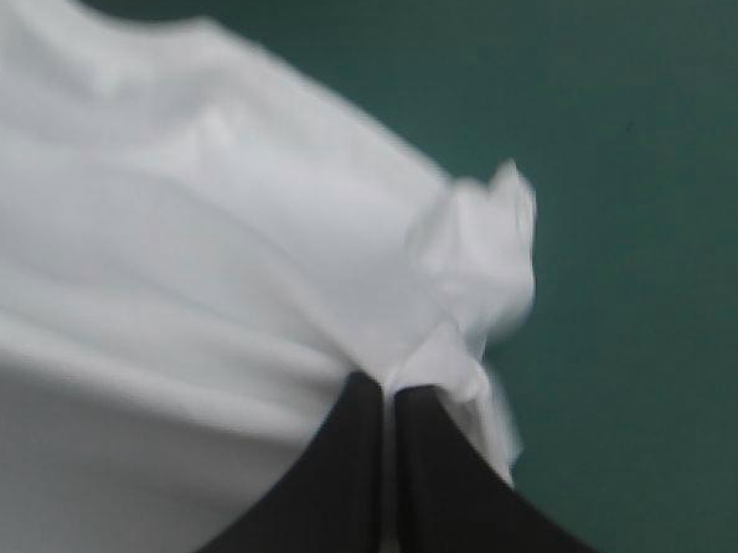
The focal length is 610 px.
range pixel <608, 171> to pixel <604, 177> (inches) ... 0.2
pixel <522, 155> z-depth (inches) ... 14.6
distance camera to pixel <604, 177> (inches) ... 14.3
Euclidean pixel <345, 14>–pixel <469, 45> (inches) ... 3.3
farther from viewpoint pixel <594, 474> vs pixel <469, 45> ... pixel <469, 45>
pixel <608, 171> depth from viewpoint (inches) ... 14.3
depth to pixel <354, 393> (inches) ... 4.2
